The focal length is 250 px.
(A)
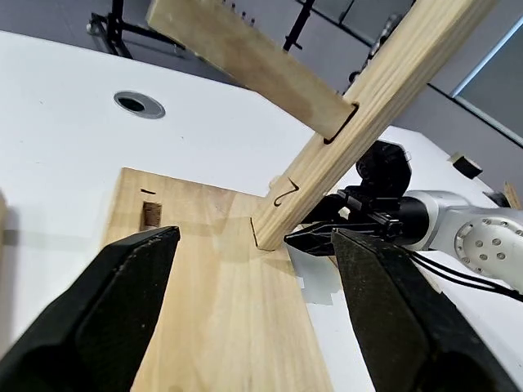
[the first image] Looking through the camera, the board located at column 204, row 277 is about 6.6 inches away.
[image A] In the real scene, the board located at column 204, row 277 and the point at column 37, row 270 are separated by 3.9 inches, point to point.
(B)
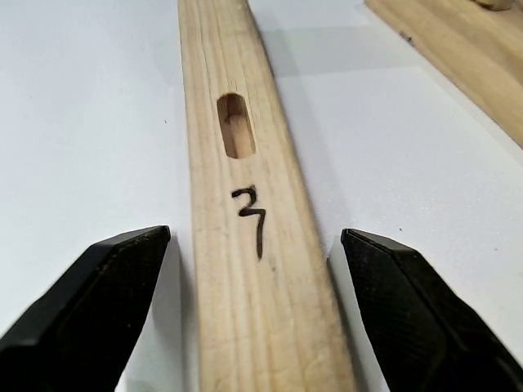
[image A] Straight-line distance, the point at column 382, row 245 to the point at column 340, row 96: 4.8 inches.
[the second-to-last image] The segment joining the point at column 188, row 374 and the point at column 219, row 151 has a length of 10.1 inches.
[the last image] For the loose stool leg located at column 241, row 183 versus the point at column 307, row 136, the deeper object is the point at column 307, row 136.
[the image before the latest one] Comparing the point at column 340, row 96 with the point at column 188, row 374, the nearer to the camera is the point at column 188, row 374.
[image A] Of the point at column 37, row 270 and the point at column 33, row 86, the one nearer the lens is the point at column 37, row 270.
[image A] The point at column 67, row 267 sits 6.2 inches from the camera.
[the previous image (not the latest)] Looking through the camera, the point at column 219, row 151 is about 12.8 inches away.
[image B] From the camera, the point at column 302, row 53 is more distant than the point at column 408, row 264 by 3.9 inches.
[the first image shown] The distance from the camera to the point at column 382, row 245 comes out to 2.9 inches.
